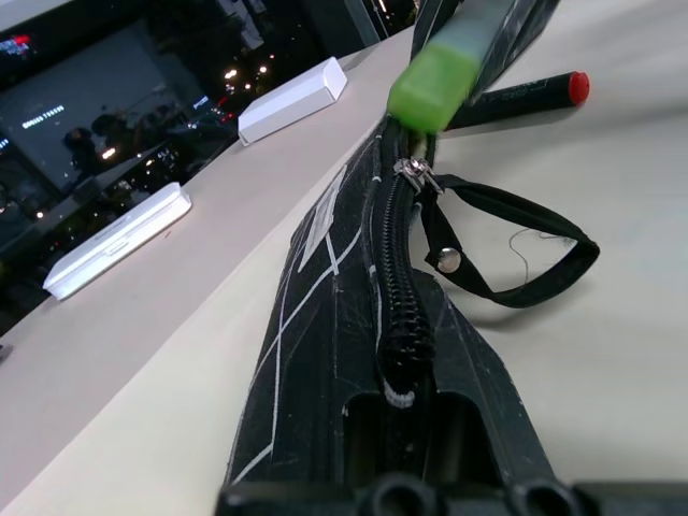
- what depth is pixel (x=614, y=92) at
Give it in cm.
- 23.6 cm
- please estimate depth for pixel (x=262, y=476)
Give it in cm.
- 6.2 cm
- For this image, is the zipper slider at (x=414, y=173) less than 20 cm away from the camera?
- yes
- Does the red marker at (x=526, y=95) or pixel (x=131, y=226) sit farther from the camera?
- pixel (x=131, y=226)
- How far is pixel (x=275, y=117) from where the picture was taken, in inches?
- 24.4 in
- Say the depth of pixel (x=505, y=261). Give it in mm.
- 172 mm
